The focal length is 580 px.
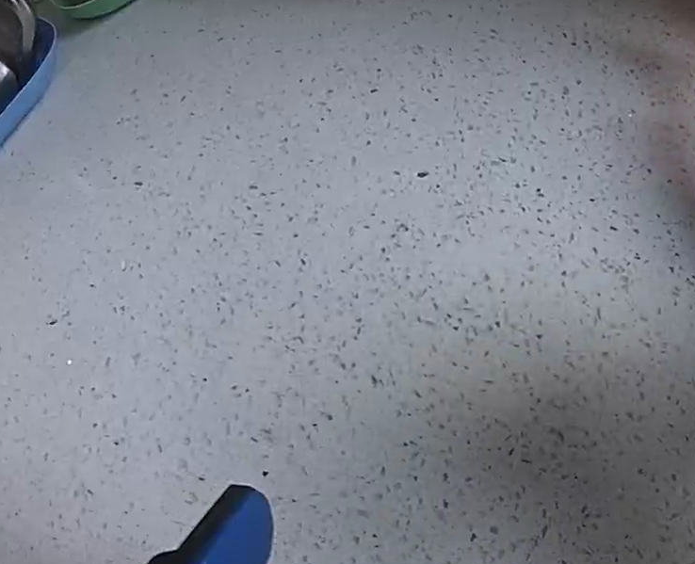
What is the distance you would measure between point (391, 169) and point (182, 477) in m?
0.15

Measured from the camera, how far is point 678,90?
9.19 inches

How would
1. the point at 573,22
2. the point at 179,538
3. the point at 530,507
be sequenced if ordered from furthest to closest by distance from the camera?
the point at 573,22, the point at 179,538, the point at 530,507

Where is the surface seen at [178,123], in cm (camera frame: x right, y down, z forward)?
(-9.1, -8.0, 28.2)

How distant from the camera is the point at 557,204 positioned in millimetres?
220

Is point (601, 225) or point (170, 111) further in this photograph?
point (170, 111)

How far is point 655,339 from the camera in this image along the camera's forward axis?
0.19 m

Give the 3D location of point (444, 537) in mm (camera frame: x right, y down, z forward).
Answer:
(29, 85, 177)

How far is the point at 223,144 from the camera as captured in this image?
26.8 cm

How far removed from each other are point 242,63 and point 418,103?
0.10 m

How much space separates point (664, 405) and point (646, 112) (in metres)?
0.14

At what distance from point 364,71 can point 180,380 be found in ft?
0.54

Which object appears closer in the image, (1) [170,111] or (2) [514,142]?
(2) [514,142]

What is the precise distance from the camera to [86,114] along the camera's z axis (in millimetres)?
305

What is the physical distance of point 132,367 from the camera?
0.23m

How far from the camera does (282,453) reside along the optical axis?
0.661 ft

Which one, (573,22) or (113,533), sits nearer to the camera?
(113,533)

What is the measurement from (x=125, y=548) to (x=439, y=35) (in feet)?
0.90

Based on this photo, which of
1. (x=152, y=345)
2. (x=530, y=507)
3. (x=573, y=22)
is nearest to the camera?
(x=530, y=507)

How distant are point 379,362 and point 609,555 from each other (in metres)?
0.11

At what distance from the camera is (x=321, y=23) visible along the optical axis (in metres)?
0.29

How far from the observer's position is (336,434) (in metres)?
0.20

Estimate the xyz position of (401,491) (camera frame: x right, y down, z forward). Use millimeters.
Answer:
(16, 71, 187)
